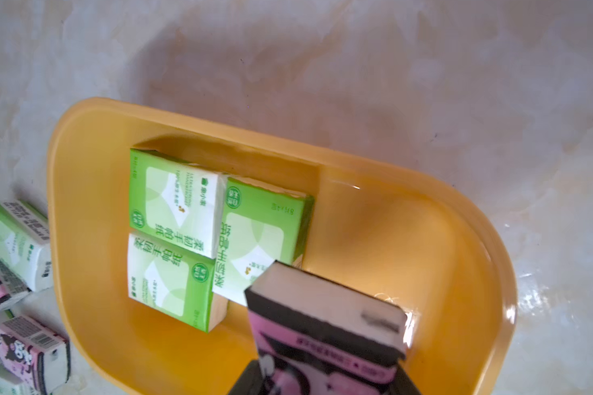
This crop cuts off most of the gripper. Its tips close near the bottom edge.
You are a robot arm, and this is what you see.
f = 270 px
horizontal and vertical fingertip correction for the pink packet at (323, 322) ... right by 1 millimeter, then up by 35 millimeters
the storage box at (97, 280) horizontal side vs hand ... left
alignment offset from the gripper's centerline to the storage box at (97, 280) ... left by 154 millimeters and down by 27 millimeters
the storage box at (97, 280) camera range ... 188 millimeters
